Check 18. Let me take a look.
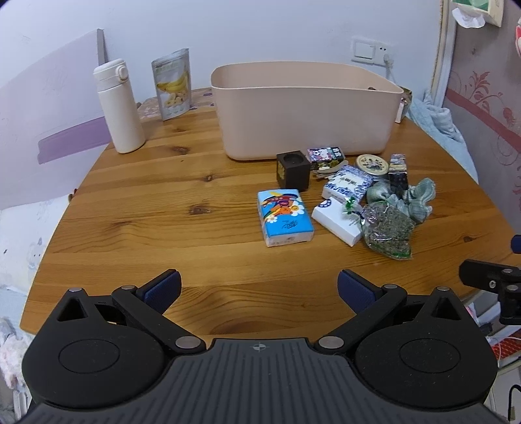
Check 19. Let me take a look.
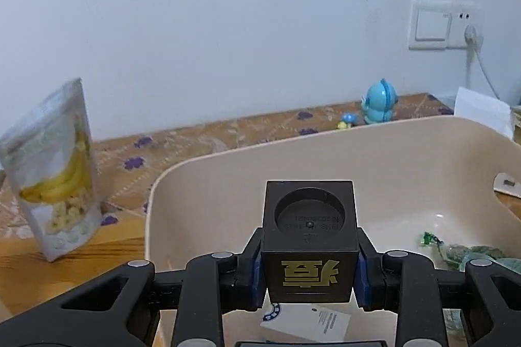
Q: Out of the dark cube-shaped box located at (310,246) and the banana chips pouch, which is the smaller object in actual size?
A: The dark cube-shaped box
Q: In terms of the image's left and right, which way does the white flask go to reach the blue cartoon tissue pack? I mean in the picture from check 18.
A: Right
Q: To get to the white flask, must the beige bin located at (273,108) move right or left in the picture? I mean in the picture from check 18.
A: Left
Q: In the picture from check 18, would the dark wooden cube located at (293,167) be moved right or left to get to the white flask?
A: Left
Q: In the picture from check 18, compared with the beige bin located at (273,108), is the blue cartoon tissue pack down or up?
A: Down
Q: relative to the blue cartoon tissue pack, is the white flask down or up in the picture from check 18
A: Up
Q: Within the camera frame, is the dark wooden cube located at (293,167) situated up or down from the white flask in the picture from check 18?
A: Down
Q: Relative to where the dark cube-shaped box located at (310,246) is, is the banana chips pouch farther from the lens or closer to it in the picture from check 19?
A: Farther
